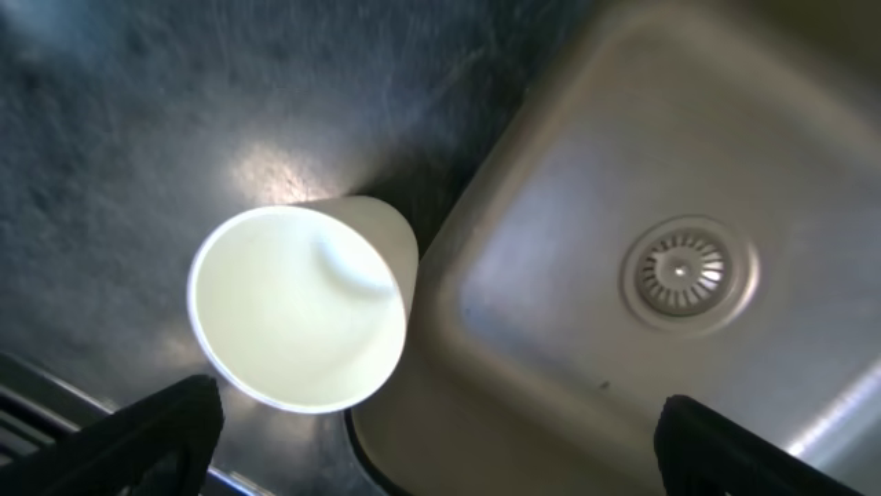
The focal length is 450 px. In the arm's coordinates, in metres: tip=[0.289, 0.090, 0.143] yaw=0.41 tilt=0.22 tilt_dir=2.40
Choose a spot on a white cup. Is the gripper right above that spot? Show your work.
White cup: at (300, 283)
Spot straight below the gripper: (467, 244)
Offset right in the picture ≈ -0.077 m
Offset up in the picture ≈ -0.017 m
Picture right, in the arm's axes = (cos(yaw), sin(yaw)) = (cos(0.41), sin(0.41)) = (0.917, 0.399)
Picture up, in the arm's axes = (-sin(yaw), cos(yaw)) = (-0.399, 0.917)
Move = offset right × picture right + offset up × picture up = -0.077 × (0.917, 0.399) + (-0.017) × (-0.399, 0.917) = (-0.064, -0.046) m
Target = tip + move = (0.289, 0.090) + (-0.064, -0.046) = (0.225, 0.044) m
Distance to move = √((-0.064)² + (-0.046)²) = 0.079 m
Lined up (within 0.02 m)? 0.079 ≥ 0.02, so no
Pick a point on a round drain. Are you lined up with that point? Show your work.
Round drain: at (690, 281)
Spot straight below the gripper: (467, 244)
Offset right in the picture ≈ 0.187 m
Offset up in the picture ≈ -0.071 m
Picture right, in the arm's axes = (cos(yaw), sin(yaw)) = (cos(0.41), sin(0.41)) = (0.917, 0.399)
Picture up, in the arm's axes = (-sin(yaw), cos(yaw)) = (-0.399, 0.917)
Move = offset right × picture right + offset up × picture up = 0.187 × (0.917, 0.399) + (-0.071) × (-0.399, 0.917) = (0.200, 0.010) m
Target = tip + move = (0.289, 0.090) + (0.200, 0.010) = (0.489, 0.100) m
Distance to move = √(0.200² + 0.010²) = 0.200 m
Lined up (within 0.02 m)? 0.200 ≥ 0.02, so no
